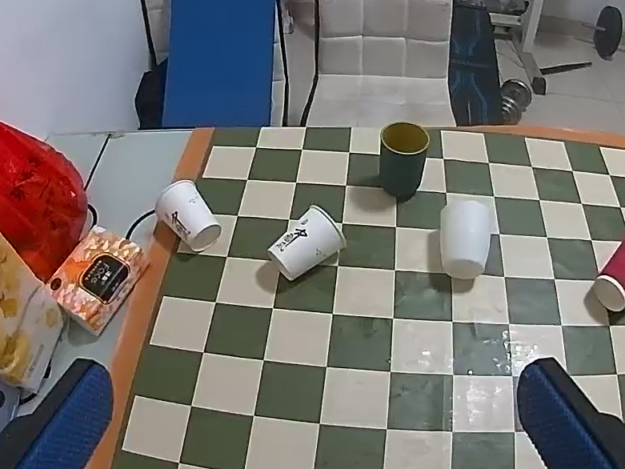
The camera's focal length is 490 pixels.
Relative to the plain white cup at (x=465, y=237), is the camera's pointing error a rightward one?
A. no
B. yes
A
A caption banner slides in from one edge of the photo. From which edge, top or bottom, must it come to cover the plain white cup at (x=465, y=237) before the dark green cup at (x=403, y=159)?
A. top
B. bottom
B
